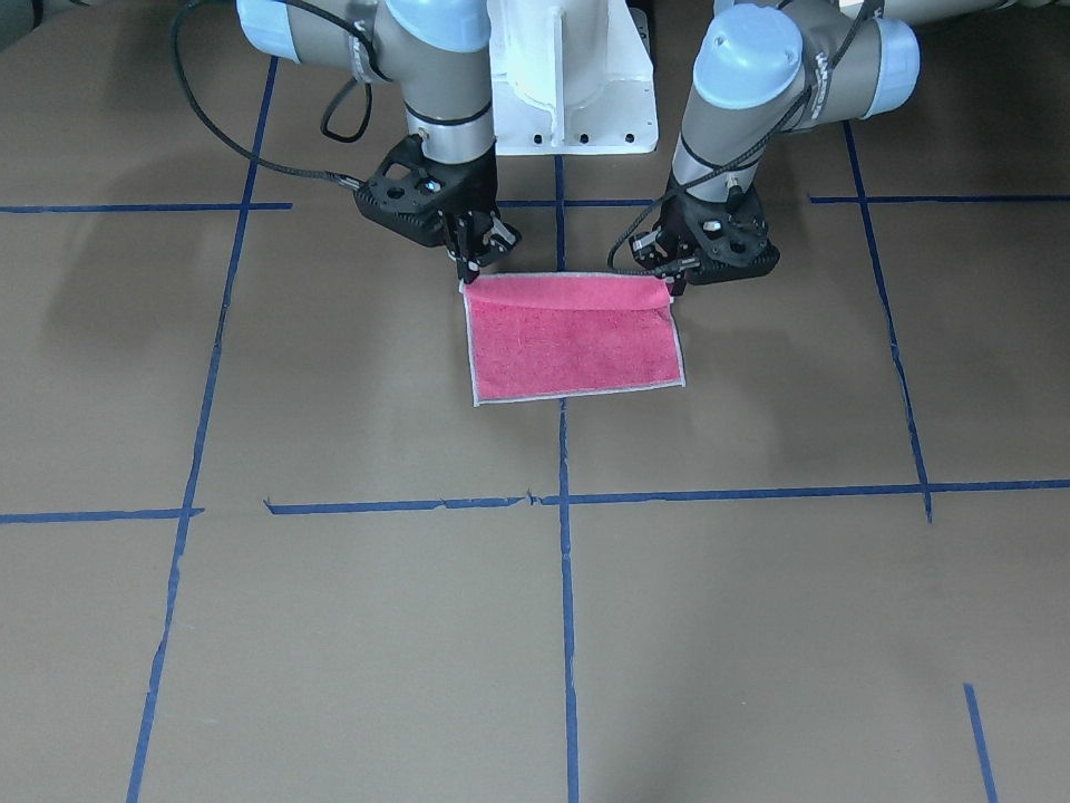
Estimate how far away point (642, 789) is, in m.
0.721
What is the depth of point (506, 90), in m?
1.053
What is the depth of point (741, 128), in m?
0.618
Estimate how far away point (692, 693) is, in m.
0.758
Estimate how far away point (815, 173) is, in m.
1.030
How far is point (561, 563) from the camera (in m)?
0.806
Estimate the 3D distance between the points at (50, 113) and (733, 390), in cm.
96.8
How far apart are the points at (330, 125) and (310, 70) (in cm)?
11.2
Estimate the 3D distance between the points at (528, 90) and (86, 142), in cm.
57.9
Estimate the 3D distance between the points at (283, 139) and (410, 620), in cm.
65.9
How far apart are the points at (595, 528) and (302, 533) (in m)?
0.308
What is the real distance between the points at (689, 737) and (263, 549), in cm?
47.3
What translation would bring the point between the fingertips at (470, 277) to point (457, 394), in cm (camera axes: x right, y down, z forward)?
-2.1, 12.9, 3.1
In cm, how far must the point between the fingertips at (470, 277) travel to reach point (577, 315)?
13.8
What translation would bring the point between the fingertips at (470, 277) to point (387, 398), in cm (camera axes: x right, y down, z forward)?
-10.0, 13.4, 2.4
